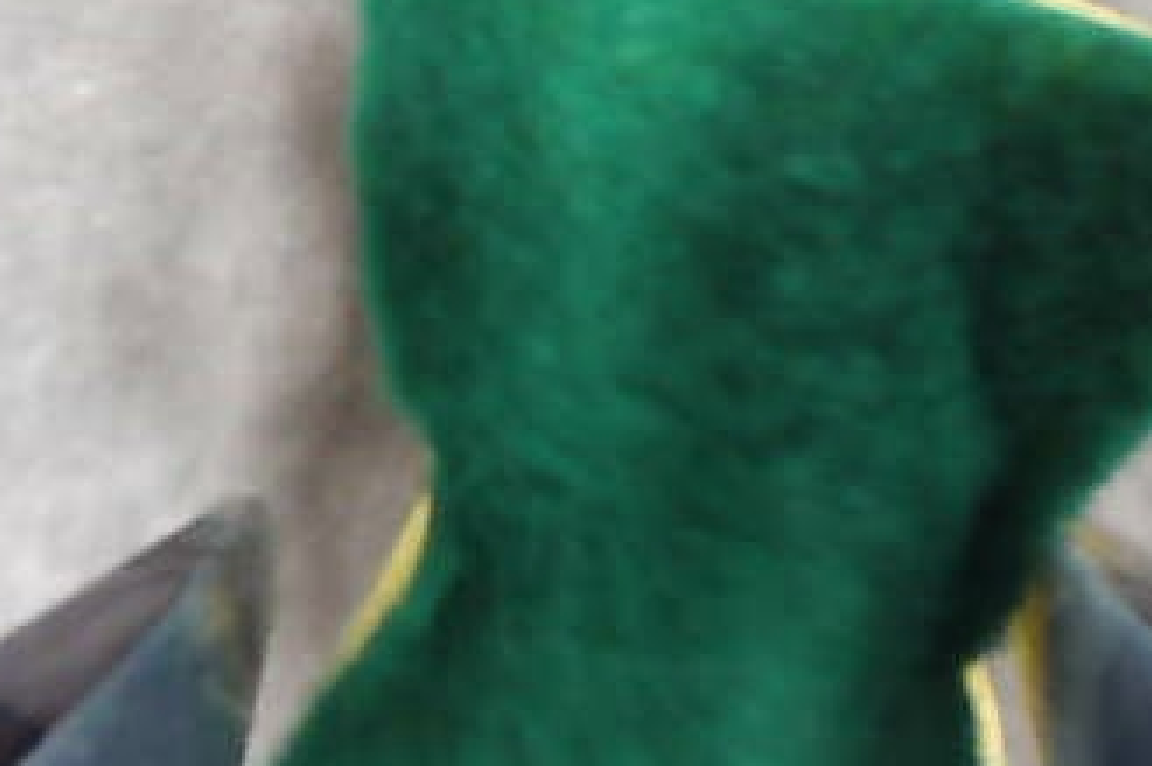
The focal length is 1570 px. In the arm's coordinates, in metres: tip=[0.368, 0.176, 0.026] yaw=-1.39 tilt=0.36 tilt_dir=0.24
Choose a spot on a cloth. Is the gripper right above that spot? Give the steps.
Cloth: at (723, 554)
Spot straight below the gripper: (642, 534)
Offset right in the picture ≈ 0.007 m
Offset up in the picture ≈ 0.003 m
Picture right, in the arm's axes = (cos(yaw), sin(yaw)) = (cos(-1.39), sin(-1.39)) = (0.180, -0.984)
Picture up, in the arm's axes = (-sin(yaw), cos(yaw)) = (0.984, 0.180)
Move = offset right × picture right + offset up × picture up = 0.007 × (0.180, -0.984) + 0.003 × (0.984, 0.180) = (0.004, -0.006) m
Goal = tip + move = (0.368, 0.176) + (0.004, -0.006) = (0.372, 0.170) m
Length of the move = √(0.004² + (-0.006)²) = 0.007 m
Lined up (within 0.02 m)? 0.007 < 0.02, so yes
